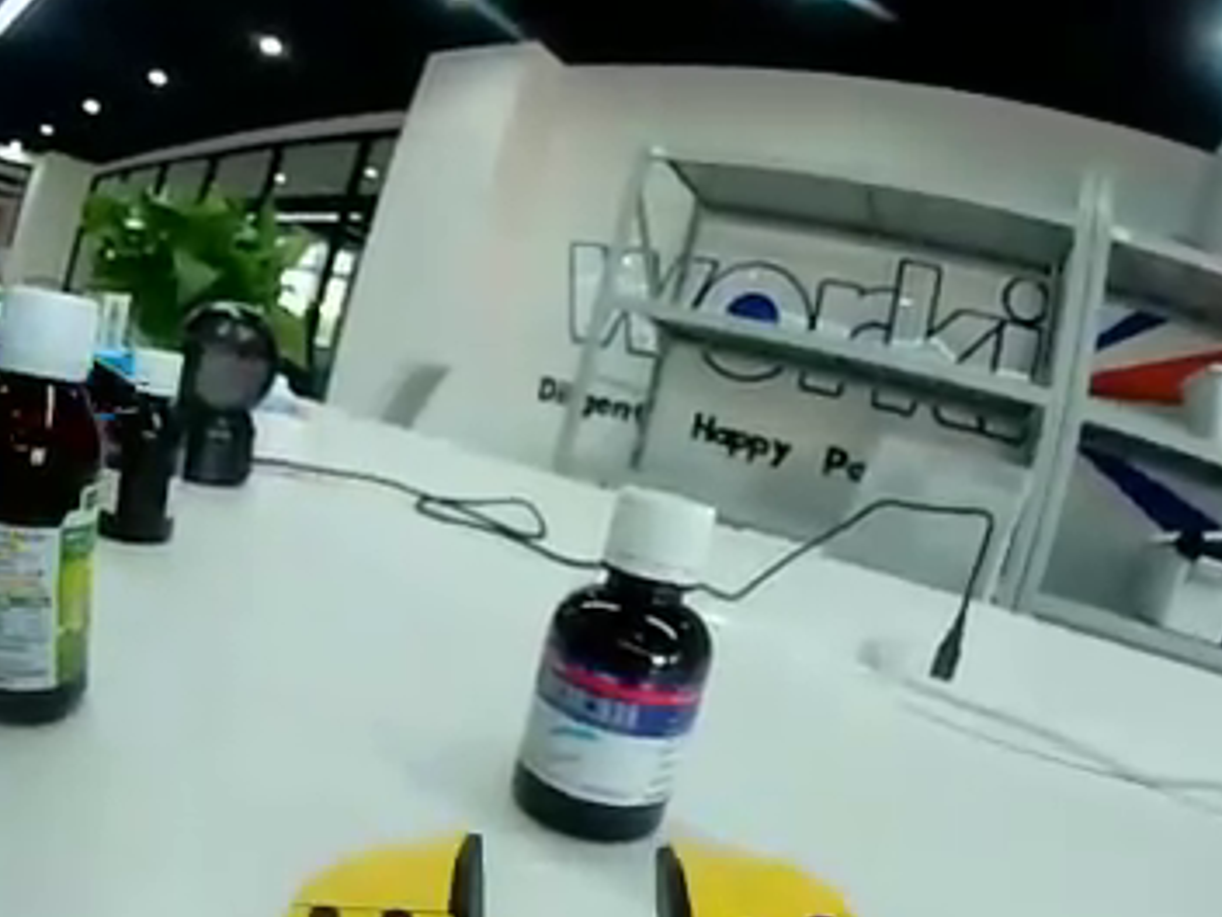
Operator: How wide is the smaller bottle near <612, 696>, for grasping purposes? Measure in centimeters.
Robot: 4.6 centimeters
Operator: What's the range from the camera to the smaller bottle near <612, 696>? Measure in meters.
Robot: 0.187 meters
